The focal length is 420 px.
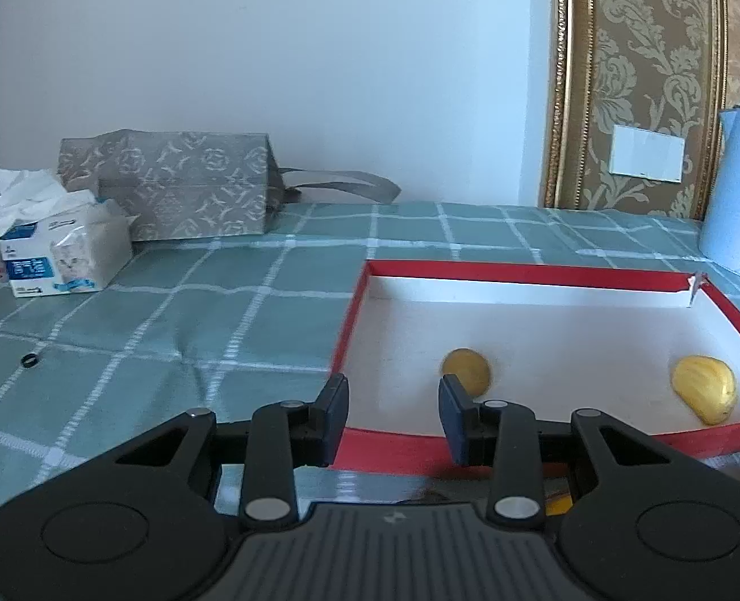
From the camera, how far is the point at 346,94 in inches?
27.01

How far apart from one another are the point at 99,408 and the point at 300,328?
0.532 feet

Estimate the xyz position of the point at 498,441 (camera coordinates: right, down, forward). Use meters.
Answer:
(0.027, 0.030, 0.084)

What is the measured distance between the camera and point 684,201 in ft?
2.183

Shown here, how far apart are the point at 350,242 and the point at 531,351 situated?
0.820 ft

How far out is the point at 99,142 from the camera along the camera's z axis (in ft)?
1.403

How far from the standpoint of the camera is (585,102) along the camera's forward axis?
1.929 feet

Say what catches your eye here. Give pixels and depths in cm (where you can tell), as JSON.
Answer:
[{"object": "tissue box", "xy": [62, 251], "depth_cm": 33.5}, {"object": "grey paper bag", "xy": [182, 188], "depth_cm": 45.5}, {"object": "small black ring", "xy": [29, 360]}, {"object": "red tray", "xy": [522, 272], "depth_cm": 33.9}, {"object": "small round brown fruit", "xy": [468, 369]}]

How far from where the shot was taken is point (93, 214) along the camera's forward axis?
13.90 inches

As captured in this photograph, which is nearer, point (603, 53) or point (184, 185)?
point (184, 185)

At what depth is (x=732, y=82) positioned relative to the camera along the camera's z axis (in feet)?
1.887

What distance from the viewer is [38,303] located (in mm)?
346

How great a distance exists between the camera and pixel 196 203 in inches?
18.13

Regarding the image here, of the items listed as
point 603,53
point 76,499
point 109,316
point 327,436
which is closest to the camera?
point 76,499

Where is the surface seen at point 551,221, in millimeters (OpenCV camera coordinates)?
(255, -111, 555)

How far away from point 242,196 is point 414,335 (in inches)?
11.13

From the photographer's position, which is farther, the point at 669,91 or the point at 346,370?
the point at 669,91

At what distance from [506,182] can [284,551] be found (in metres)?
0.795
